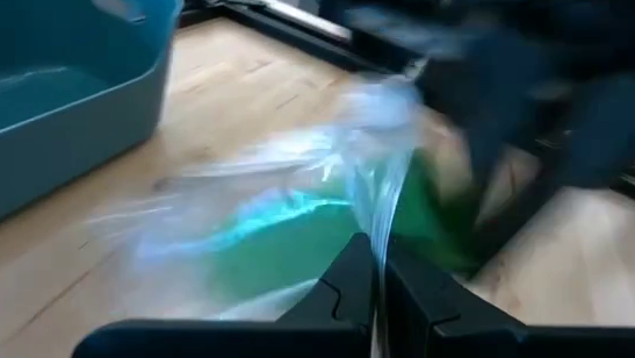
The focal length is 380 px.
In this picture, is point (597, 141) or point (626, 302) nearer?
point (597, 141)

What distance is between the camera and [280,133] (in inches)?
16.34

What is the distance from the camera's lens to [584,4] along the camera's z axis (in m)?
0.119

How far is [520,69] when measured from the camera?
4.73 inches

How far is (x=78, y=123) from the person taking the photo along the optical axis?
258 millimetres

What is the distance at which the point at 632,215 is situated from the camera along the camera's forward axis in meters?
0.466

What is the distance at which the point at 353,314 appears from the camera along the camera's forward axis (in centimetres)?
6.0

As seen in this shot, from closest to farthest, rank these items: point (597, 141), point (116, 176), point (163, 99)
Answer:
1. point (597, 141)
2. point (116, 176)
3. point (163, 99)

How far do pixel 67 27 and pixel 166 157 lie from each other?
0.564ft

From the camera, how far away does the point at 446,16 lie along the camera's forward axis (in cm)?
14.4

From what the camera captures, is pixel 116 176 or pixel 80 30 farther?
pixel 80 30

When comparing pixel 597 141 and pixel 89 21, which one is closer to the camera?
pixel 597 141

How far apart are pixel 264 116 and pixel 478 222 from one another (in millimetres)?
343

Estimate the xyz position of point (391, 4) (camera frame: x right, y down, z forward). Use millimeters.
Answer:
(31, -72, 154)

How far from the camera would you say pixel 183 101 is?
41.8cm

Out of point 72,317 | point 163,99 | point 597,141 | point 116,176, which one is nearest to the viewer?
point 597,141

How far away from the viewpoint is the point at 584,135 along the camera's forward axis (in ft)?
0.367

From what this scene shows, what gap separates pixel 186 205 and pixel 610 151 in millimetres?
278

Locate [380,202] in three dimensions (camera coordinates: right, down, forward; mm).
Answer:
(18, 7, 109)

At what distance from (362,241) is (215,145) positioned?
301 mm

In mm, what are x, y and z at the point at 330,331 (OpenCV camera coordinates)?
(1, 14, 34)

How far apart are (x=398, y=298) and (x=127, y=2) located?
37.9 cm

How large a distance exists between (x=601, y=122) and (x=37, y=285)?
29.4cm
